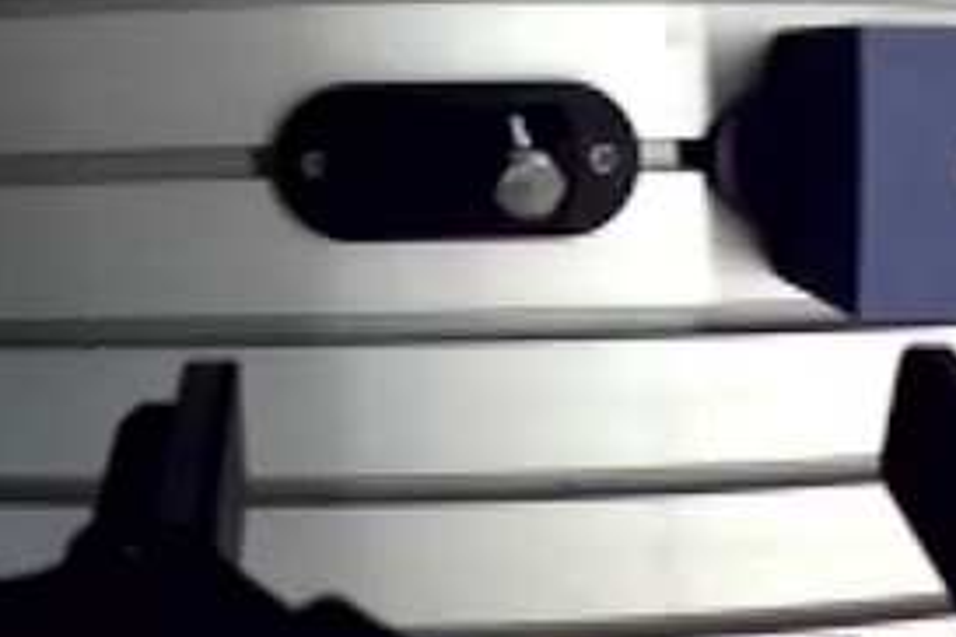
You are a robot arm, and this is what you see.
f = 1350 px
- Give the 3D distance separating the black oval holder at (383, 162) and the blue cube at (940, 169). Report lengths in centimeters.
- About 15.2 centimeters, straight-line.
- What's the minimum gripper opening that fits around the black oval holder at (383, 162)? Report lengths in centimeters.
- Around 4.5 centimeters, I'd say.
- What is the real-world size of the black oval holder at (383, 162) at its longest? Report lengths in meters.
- I'd put the black oval holder at (383, 162) at 0.109 meters.
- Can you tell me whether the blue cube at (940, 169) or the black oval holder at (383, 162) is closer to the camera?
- The blue cube is the nearer one.
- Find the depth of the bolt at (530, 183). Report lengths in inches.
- The camera is 13.3 inches from the bolt at (530, 183).
